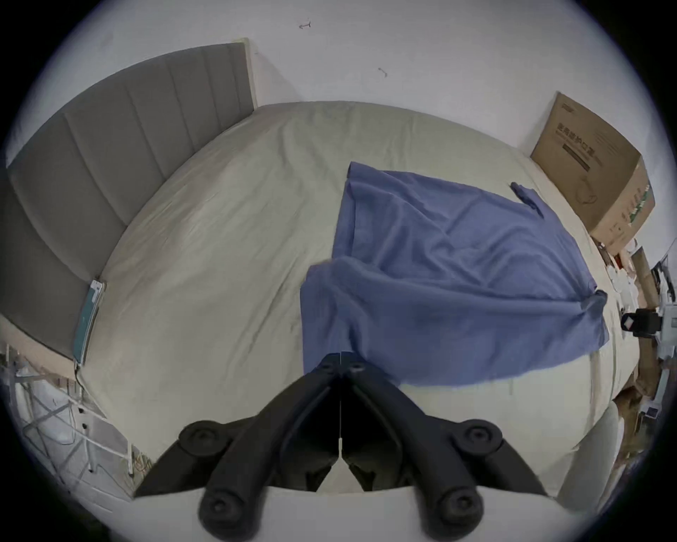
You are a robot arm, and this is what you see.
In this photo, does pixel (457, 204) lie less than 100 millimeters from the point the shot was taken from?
no
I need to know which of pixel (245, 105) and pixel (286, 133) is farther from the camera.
pixel (245, 105)
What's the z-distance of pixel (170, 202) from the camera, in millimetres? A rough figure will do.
307
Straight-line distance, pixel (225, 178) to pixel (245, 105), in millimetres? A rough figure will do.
607
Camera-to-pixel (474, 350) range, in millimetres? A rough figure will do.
173
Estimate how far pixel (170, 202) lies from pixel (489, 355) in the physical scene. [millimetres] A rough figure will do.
586
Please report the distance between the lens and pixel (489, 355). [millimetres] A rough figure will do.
168
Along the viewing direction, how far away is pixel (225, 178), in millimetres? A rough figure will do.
335
